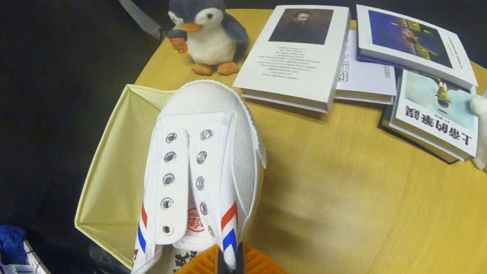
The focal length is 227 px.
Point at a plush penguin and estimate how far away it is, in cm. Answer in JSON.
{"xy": [205, 30], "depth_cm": 34.7}
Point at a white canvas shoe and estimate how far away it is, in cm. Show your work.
Location: (197, 168)
Endpoints: (143, 185), (256, 201)
Apparent size = sqrt((256 - 143)^2 + (201 - 185)^2) = 114 px
True size ≈ 7.6 cm
Depth = focal length * true size / apparent size = 227 * 7.6 / 114 = 15.1 cm
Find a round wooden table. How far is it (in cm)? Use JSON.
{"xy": [370, 210], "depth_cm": 30.8}
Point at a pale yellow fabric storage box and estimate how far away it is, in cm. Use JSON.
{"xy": [113, 175], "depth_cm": 34.1}
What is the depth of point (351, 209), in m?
0.320
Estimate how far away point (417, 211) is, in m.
0.276
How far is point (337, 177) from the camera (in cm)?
34.4
